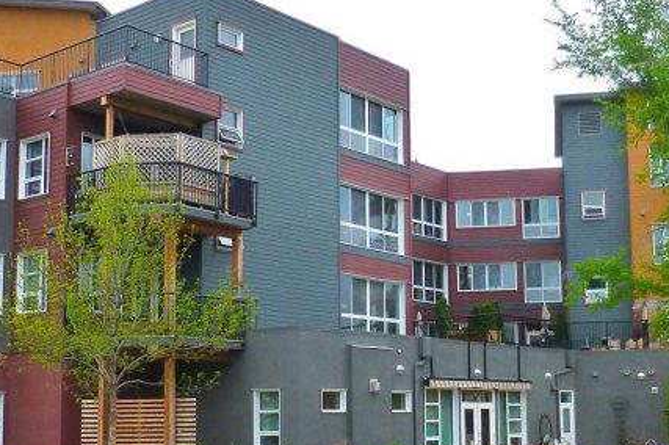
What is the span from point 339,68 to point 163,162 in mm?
10954

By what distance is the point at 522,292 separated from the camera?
50.7 meters

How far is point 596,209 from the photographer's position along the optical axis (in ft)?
159

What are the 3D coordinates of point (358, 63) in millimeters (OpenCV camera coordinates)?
(779, -5242, 37696)

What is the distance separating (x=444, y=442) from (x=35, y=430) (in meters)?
11.6

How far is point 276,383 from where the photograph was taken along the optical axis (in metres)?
27.9

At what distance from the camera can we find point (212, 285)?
100ft

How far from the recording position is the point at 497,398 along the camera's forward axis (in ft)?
118

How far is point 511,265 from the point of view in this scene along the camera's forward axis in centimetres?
5113

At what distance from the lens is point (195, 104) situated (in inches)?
1177

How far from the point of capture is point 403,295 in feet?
127

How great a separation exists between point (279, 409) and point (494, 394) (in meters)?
10.2

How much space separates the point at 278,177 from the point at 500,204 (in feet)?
65.8

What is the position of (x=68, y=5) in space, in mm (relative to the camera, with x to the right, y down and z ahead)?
(-8135, -6627, 35194)

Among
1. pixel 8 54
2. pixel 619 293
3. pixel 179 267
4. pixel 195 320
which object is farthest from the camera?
pixel 8 54

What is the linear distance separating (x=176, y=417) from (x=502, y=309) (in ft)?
82.3

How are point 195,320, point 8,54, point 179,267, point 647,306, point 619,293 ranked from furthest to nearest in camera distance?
1. point 647,306
2. point 8,54
3. point 179,267
4. point 195,320
5. point 619,293

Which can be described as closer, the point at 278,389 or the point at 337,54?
the point at 278,389

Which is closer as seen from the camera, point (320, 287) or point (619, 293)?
point (619, 293)

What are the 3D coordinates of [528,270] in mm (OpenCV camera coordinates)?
(8723, 2145, 50892)

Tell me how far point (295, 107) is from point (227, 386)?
1000cm

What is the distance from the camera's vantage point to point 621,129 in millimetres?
22236
